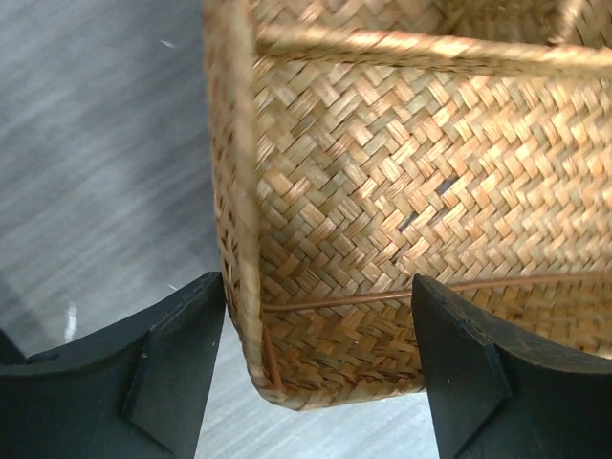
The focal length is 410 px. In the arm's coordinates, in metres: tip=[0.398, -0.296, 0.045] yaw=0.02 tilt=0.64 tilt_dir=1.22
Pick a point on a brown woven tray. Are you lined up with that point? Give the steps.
Brown woven tray: at (500, 166)
Going straight down, the gripper lands at: (308, 270)
Error right in the image ≈ 0.081 m
Error up in the image ≈ 0.038 m
Image right, in the arm's axes = (cos(yaw), sin(yaw)) = (cos(0.02), sin(0.02)) = (1.000, 0.020)
Image up, in the arm's axes = (-sin(yaw), cos(yaw)) = (-0.020, 1.000)
Move = error right × image right + error up × image up = 0.081 × (1.000, 0.020) + 0.038 × (-0.020, 1.000) = (0.080, 0.040) m
Goal = tip + move = (0.398, -0.296) + (0.080, 0.040) = (0.478, -0.256) m
Distance to move = √(0.080² + 0.040²) = 0.089 m
Lined up (within 0.02 m)? 0.089 ≥ 0.02, so no
